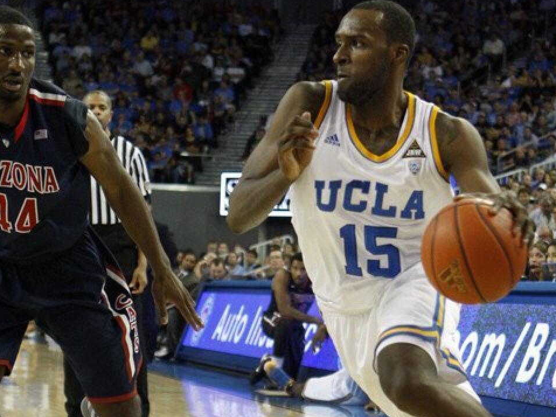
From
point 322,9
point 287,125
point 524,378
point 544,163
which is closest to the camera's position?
point 287,125

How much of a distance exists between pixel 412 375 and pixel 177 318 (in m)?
9.56

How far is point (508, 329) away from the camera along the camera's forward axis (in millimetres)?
7140

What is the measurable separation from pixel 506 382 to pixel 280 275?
121 inches

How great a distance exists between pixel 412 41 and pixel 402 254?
90 centimetres

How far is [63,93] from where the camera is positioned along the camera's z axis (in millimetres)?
4269

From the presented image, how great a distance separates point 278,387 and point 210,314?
3.08m

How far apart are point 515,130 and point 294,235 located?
445cm

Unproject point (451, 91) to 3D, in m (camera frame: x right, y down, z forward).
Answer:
(3.72, -2.52, 22.70)

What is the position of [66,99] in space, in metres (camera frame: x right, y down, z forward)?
(-0.84, -0.43, 4.21)

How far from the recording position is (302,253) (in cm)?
416

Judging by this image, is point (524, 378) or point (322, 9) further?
point (322, 9)

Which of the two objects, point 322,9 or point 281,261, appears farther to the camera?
point 322,9

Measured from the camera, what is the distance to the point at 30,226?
13.3 ft

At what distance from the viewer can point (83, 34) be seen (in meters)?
25.6

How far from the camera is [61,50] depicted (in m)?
24.7

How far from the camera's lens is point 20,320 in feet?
13.6

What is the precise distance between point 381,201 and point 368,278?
29 cm

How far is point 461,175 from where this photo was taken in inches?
157

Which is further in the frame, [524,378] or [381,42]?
[524,378]

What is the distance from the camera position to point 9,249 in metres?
4.08

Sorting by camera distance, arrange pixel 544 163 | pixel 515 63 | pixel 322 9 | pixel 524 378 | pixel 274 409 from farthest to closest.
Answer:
pixel 322 9
pixel 515 63
pixel 544 163
pixel 274 409
pixel 524 378

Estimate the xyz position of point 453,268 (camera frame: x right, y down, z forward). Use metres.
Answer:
(0.58, 0.20, 3.48)
